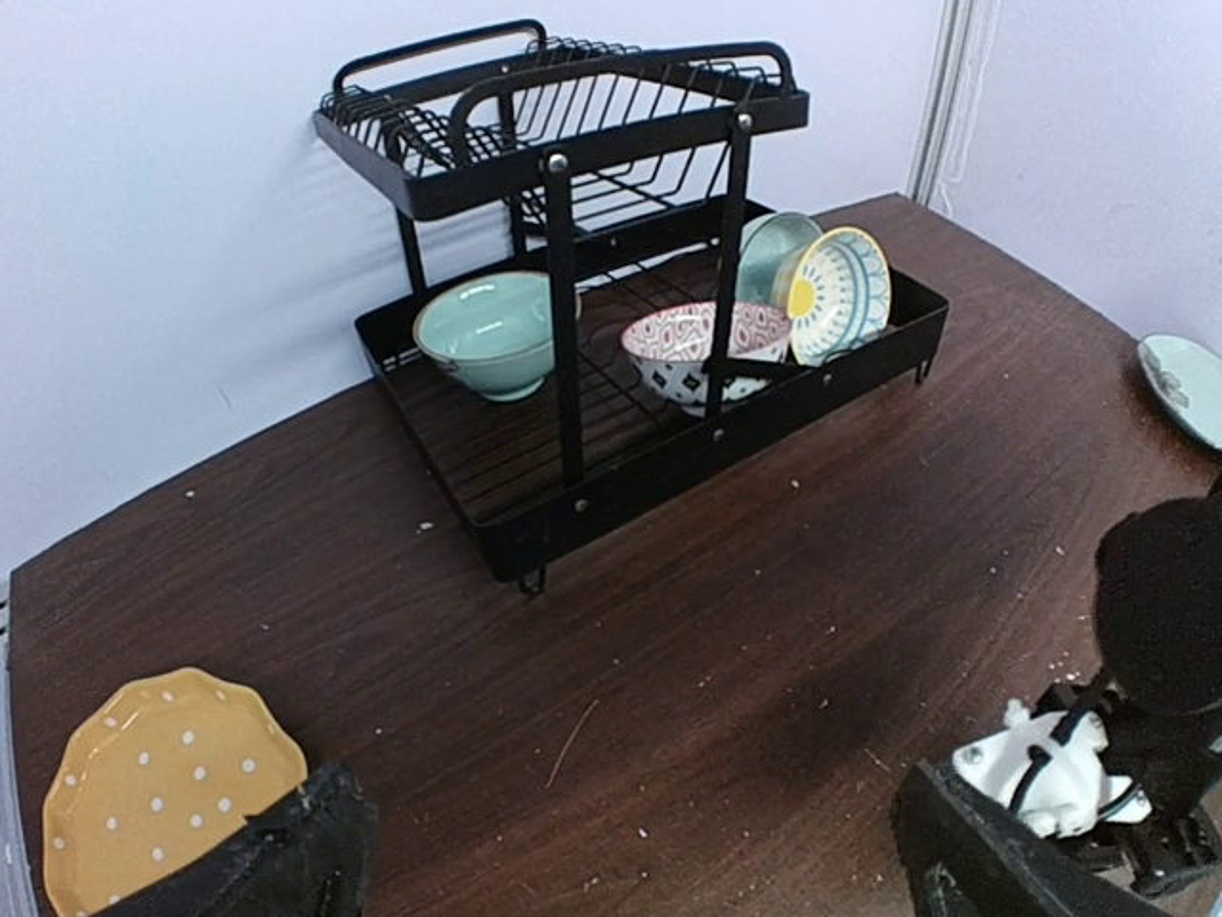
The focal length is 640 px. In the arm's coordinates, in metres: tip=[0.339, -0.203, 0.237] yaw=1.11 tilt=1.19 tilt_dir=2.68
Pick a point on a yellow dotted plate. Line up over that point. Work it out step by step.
Yellow dotted plate: at (184, 753)
Where the gripper would land: (641, 912)
Gap right in the image ≈ -0.263 m
Gap up in the image ≈ 0.053 m
Image right, in the arm's axes = (cos(yaw), sin(yaw)) = (cos(1.11), sin(1.11)) = (0.445, 0.896)
Image up, in the arm's axes = (-sin(yaw), cos(yaw)) = (-0.896, 0.445)
Move = gap right · image right + gap up · image up = -0.263 · (0.445, 0.896) + 0.053 · (-0.896, 0.445) = (-0.165, -0.212) m
New position = tip + move = (0.339, -0.203) + (-0.165, -0.212) = (0.174, -0.415) m
Length of the move = √((-0.165)² + (-0.212)²) = 0.269 m
Lined up to begin with (within 0.02 m)? 0.269 ≥ 0.02, so no
